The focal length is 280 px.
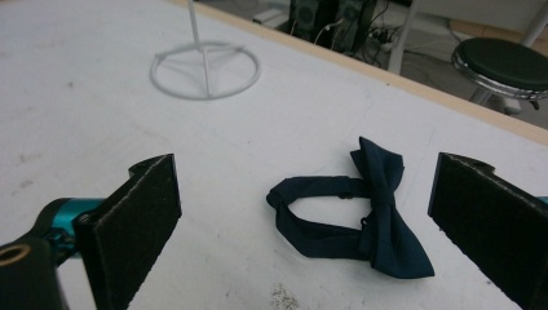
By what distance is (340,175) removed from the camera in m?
0.254

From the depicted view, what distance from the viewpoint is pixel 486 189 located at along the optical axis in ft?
0.242

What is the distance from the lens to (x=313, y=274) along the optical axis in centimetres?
19.1

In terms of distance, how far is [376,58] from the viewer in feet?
5.722

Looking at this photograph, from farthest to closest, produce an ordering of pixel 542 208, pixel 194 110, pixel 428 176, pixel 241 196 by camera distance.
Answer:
pixel 194 110, pixel 428 176, pixel 241 196, pixel 542 208

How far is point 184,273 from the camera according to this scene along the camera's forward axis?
0.187 m

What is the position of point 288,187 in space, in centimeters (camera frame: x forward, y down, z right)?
(22.3, 2.6, 1.2)

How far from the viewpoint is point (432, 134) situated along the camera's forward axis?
0.981 feet

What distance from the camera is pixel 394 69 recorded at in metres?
1.560

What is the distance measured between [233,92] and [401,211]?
215 mm

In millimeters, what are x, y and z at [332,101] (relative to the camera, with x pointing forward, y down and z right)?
(330, -63, 69)

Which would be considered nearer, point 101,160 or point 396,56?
point 101,160

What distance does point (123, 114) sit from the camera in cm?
29.4

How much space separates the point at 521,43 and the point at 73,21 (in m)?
1.917

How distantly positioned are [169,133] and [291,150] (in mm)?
121

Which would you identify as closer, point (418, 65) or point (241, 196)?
point (241, 196)

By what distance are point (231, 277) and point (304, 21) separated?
1.557 m
